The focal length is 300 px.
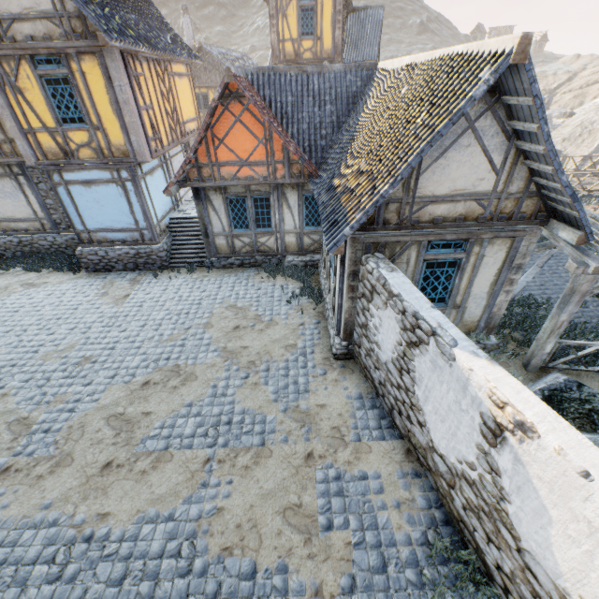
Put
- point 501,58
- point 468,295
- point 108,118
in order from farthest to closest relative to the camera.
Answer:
point 108,118 → point 468,295 → point 501,58

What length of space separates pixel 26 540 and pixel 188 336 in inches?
199

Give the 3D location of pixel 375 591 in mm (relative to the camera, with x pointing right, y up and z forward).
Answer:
(1112, -4265, 4367)

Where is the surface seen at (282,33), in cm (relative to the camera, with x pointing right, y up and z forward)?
(-100, 1535, 1727)

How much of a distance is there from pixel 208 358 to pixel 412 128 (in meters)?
7.09

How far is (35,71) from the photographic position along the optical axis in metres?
8.64

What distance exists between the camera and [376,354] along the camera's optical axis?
6.58 meters

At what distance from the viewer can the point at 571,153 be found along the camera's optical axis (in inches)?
1404

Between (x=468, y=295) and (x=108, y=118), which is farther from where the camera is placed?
(x=108, y=118)

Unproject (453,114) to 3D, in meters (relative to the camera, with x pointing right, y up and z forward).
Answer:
(2.30, 2.76, 4.46)

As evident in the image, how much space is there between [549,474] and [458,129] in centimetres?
532

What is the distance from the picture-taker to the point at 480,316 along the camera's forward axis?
7621mm

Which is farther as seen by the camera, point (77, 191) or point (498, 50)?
point (77, 191)

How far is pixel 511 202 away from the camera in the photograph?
612 centimetres

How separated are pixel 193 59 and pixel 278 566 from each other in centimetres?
1857

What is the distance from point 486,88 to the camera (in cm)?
425

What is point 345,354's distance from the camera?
25.8 feet

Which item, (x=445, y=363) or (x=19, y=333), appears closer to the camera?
(x=445, y=363)

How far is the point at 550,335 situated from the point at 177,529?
8.53 m

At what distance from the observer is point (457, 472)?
4684mm

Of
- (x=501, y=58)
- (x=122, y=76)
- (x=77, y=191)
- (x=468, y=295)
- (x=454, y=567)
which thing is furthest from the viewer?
(x=77, y=191)

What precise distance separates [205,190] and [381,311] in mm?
7836

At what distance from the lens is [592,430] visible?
17.5 ft
